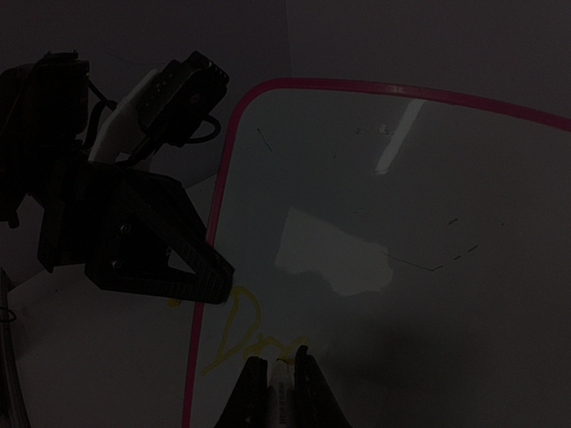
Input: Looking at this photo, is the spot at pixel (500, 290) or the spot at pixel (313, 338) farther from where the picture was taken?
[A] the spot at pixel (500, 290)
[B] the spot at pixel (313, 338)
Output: B
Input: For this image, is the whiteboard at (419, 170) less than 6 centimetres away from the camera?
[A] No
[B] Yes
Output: A
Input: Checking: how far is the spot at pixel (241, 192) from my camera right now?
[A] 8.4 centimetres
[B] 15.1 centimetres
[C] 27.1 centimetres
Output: B
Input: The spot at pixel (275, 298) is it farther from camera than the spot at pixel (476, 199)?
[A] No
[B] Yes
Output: B
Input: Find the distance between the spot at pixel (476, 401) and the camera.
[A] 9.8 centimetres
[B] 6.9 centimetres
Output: A
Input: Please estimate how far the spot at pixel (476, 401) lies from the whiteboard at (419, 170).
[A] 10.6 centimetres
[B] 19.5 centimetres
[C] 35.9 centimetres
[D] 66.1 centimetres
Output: A
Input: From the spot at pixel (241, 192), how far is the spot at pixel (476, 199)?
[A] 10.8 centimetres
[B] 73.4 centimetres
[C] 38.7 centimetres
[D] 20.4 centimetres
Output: A
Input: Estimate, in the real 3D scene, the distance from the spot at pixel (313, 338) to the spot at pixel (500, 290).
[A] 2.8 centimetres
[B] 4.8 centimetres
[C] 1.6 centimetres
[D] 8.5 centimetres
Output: D
